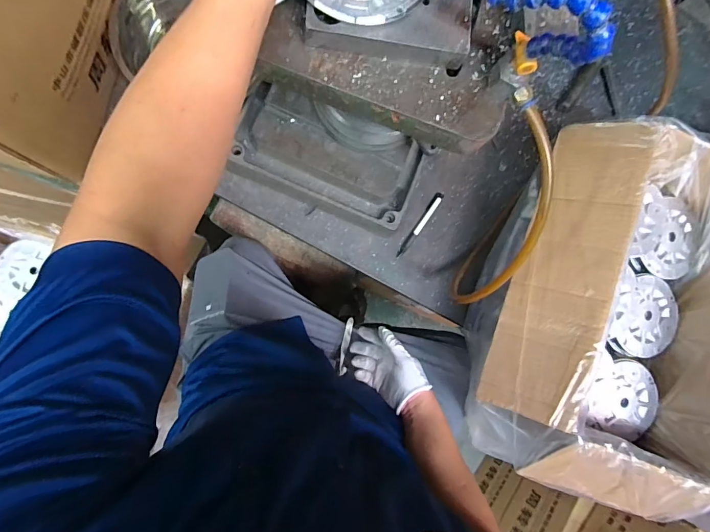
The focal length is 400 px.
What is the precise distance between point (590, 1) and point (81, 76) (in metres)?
0.61

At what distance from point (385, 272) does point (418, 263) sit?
0.205 ft

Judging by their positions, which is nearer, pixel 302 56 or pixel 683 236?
pixel 302 56

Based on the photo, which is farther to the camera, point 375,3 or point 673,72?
point 673,72

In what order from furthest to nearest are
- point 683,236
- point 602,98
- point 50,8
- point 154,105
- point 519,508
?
1. point 519,508
2. point 602,98
3. point 683,236
4. point 50,8
5. point 154,105

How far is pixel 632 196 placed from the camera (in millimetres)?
550

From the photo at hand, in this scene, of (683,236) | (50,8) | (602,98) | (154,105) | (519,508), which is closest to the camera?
(154,105)

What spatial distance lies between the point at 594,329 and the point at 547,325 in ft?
0.18

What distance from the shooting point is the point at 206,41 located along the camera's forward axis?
11.33 inches

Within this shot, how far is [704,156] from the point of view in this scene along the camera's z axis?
0.59 meters

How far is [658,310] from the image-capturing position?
0.68 meters

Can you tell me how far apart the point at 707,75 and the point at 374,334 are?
0.94m

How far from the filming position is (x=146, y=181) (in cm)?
27.3

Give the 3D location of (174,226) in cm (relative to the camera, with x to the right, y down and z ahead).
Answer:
(-13.3, -2.8, 29.1)

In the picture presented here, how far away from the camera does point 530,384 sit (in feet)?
1.74

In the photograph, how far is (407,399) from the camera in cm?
58.1

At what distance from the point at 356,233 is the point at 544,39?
0.41 metres

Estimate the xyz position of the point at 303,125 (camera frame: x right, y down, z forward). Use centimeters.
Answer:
(-8.0, -21.5, 63.0)

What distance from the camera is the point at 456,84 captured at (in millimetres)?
407

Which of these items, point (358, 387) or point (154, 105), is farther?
point (358, 387)

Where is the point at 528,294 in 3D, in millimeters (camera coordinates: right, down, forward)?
(244, 43, 571)

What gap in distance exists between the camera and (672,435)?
2.038ft

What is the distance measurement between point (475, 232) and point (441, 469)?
1.356 ft
